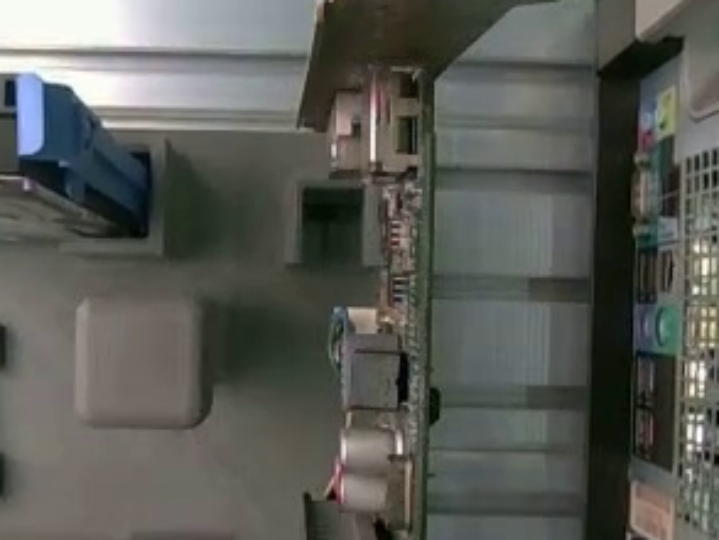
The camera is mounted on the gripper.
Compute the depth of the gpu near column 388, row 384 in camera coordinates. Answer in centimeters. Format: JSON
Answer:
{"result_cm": 14.5}
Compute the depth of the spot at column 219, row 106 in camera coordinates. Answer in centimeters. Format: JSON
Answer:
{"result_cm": 35.7}
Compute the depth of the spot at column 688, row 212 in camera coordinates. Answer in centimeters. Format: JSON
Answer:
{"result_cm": 30.2}
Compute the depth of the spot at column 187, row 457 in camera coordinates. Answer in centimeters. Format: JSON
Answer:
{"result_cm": 34.6}
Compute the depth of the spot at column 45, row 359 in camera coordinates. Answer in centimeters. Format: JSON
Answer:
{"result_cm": 34.3}
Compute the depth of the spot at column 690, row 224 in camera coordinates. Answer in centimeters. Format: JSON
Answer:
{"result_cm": 30.0}
